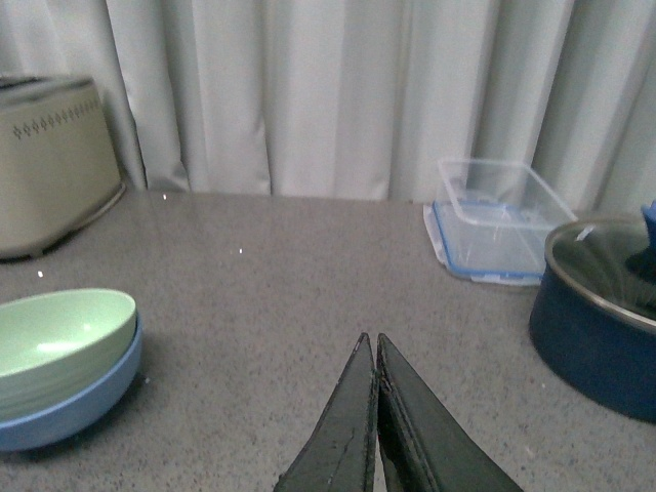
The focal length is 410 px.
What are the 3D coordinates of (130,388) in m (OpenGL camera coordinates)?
(-0.163, -0.113, -0.334)

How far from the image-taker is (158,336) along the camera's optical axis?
1.279ft

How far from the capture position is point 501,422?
307 millimetres

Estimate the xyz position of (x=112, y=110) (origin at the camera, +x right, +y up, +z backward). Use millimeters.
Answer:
(-339, 221, -634)

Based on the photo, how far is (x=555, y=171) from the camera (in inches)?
25.56

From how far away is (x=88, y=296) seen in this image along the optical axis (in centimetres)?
34.5

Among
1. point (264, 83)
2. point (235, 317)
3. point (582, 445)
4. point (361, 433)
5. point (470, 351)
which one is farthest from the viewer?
point (264, 83)

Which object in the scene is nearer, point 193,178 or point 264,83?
point 264,83

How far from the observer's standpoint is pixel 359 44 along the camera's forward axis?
551 millimetres

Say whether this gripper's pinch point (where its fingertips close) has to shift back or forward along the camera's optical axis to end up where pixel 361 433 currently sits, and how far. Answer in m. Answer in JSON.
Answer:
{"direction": "back", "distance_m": 0.032}

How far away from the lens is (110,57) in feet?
1.948

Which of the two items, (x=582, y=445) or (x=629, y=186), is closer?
(x=582, y=445)

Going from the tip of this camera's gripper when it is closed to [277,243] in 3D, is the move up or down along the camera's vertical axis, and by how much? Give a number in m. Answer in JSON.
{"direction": "up", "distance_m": 0.033}

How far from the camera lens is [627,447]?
29.1cm

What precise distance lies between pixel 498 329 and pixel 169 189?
56.1 centimetres

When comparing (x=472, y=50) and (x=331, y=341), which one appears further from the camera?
(x=472, y=50)

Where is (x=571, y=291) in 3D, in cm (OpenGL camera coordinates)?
(18.9, -3.1, -31.6)

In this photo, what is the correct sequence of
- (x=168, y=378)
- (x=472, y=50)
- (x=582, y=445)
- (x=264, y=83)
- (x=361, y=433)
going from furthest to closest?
(x=264, y=83) > (x=472, y=50) > (x=168, y=378) > (x=582, y=445) > (x=361, y=433)

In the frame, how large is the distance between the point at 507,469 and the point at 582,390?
10.6 centimetres

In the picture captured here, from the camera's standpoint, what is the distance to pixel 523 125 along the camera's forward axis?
23.43 inches

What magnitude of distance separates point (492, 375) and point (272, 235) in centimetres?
33.5

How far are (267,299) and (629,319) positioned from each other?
12.52 inches

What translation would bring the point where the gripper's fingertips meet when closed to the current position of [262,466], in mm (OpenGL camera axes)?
(-52, -124, -176)

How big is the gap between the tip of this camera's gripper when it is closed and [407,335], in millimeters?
302

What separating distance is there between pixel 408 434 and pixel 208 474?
0.835 ft

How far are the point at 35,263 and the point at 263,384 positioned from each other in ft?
1.216

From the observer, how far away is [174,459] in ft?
0.921
